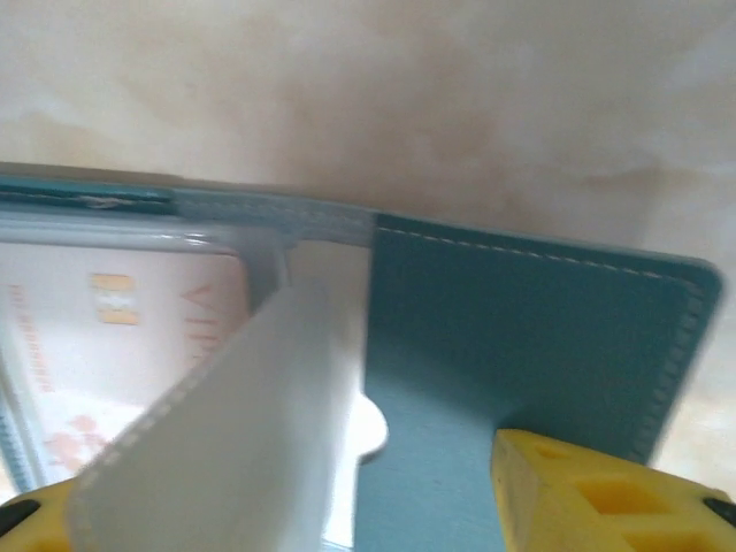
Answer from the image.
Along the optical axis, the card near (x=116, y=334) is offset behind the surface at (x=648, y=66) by 2.4 centimetres.
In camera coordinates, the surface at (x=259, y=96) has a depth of 8.5 centimetres.
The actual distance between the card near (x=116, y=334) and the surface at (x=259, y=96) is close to 6.2 centimetres.
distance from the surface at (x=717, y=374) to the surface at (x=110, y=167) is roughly 14.0 centimetres
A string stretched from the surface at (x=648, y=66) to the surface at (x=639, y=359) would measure 5.3 centimetres.
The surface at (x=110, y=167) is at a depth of 9.3 centimetres.
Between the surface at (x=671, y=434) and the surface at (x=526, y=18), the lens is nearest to the surface at (x=526, y=18).
